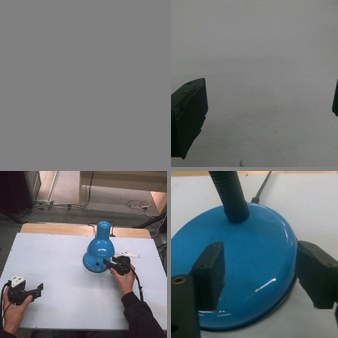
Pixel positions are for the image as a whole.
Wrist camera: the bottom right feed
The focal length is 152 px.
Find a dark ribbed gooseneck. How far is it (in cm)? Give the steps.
Location: (230, 193)
Edges: (220, 198), (242, 190)
Size in pixels = sqrt((242 - 220)^2 + (198 - 190)^2) = 23 px
Physical size ≈ 2.1 cm
Distance = focal length * physical size / size in pixels = 152 * 2.1 / 23 = 13.9 cm
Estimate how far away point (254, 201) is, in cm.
19.6
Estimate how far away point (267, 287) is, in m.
0.112
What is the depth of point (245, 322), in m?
0.115
